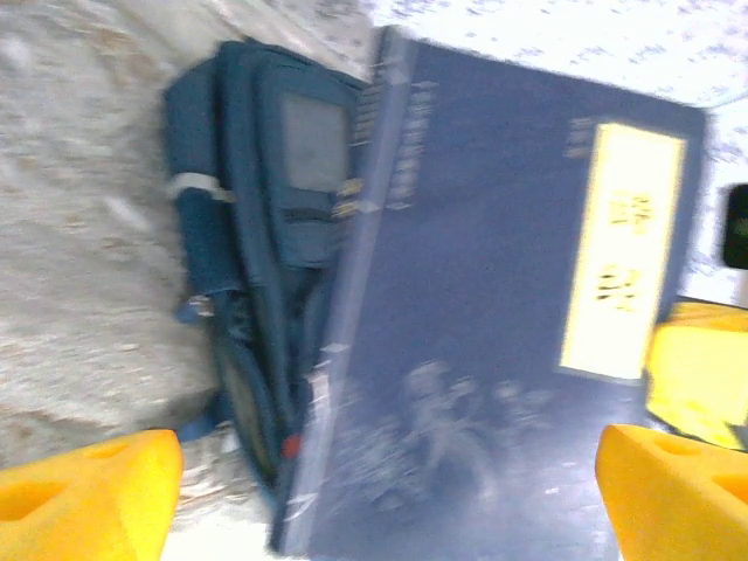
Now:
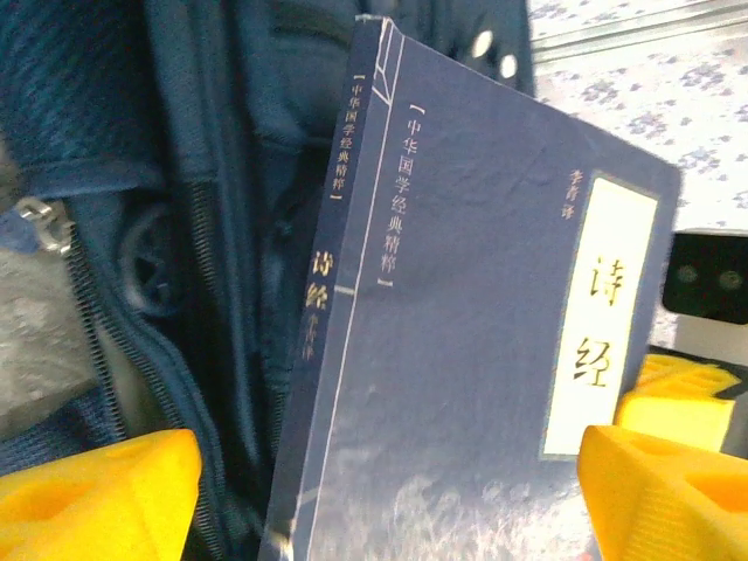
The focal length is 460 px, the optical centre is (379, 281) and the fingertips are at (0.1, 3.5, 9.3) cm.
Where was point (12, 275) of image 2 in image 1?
[184, 334]
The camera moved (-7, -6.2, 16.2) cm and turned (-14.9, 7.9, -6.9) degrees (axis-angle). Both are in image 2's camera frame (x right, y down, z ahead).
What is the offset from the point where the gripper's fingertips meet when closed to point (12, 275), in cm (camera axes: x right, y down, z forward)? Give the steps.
In image 1: (184, 334)
Lens distortion: small
Without the rotation = (184, 334) rotated by (14.9, -7.9, 6.9) degrees = (103, 183)
Disparity in y = 183 - 275 = -92 px
Pixels from centre = 183 - 281 = -98 px
Depth = (focal length * move down - pixels from centre * move ahead) / disparity = (460 * (-6.2) - (-98) * 16.2) / (-92) = (-2852 - (-1587.6)) / (-92) = -1264.4 / (-92) = 13.7 cm
Right of the camera: about -11.1 cm
Down from the camera: about -0.2 cm
From the fingertips = (right, down, depth) - fingertips = (-11.1, -0.2, 13.7) - (0.1, 3.5, 9.3) = (-11.2, -3.7, 4.4) cm
If I closed now, would that point be between the fingertips? no
